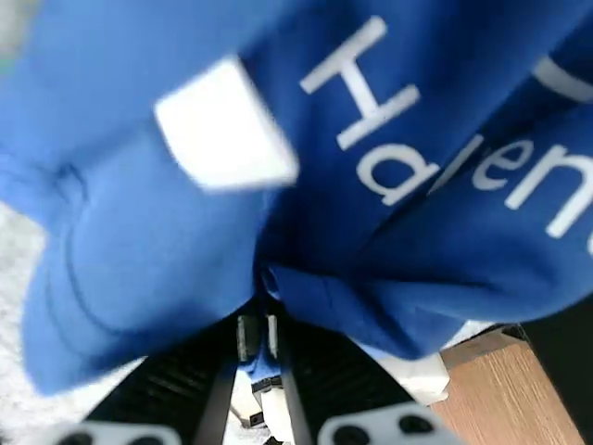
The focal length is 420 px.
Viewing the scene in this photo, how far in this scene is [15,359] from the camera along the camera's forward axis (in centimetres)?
17.4

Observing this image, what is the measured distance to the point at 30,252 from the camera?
119 millimetres

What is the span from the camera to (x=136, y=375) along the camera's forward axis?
0.09 metres

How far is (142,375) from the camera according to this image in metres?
0.09

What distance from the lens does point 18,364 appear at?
17.9 centimetres

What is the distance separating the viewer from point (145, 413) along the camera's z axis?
0.258 feet
